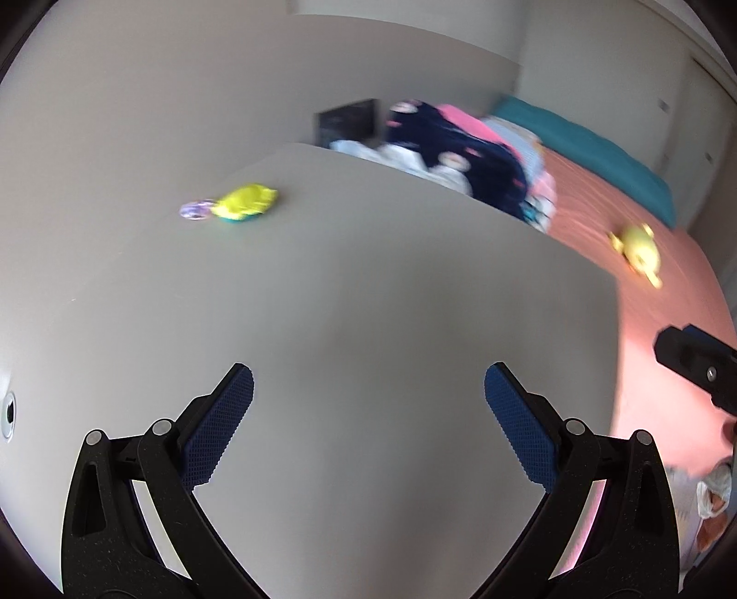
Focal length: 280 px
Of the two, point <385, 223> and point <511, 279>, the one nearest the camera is point <511, 279>.
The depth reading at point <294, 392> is 16.3 cm.
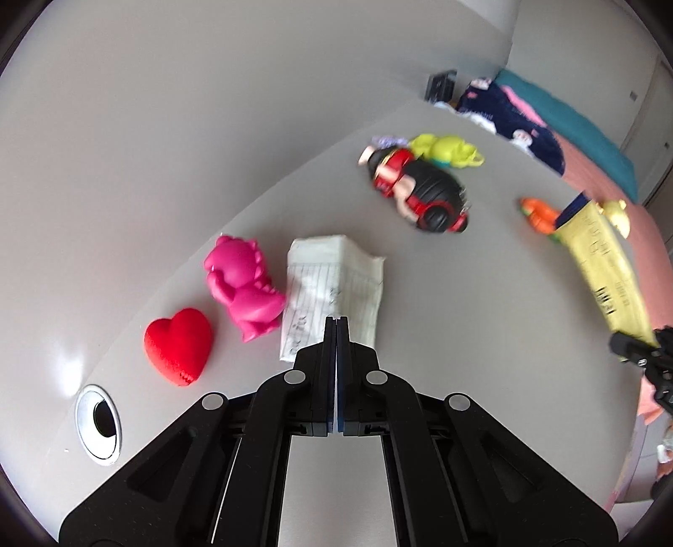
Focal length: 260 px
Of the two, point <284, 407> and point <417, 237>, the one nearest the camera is point <284, 407>.
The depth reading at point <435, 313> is 17.0 cm.
